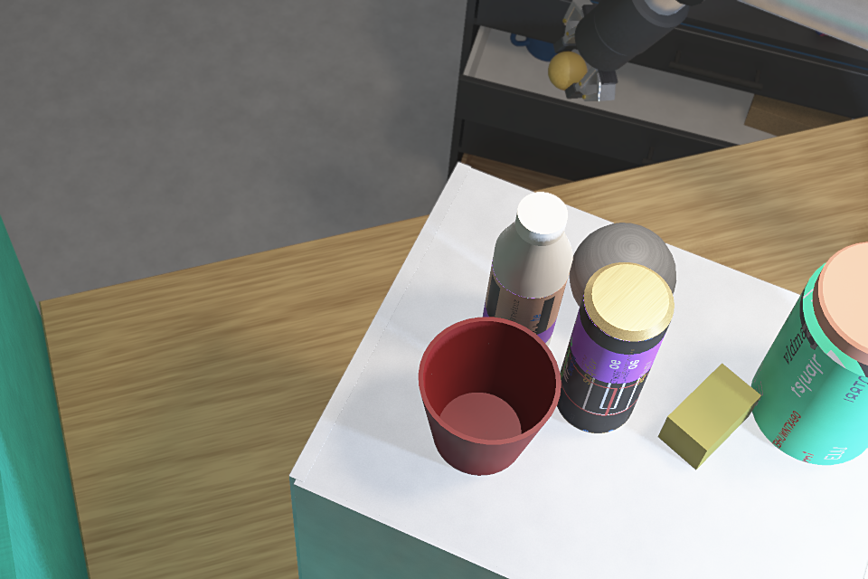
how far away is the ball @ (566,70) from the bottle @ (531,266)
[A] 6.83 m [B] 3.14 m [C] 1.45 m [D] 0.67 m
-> [D]
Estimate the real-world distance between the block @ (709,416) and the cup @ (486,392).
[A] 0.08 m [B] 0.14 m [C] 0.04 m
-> [B]
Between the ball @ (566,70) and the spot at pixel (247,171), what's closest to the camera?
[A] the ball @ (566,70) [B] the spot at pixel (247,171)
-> [A]
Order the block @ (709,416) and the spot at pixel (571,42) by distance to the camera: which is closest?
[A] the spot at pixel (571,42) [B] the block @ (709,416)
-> [B]
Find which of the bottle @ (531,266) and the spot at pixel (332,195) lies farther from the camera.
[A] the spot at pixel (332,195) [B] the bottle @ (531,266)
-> [A]
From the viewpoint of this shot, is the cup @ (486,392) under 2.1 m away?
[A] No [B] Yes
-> [B]
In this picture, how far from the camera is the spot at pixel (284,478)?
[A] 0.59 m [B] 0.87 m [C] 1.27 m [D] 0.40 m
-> [C]
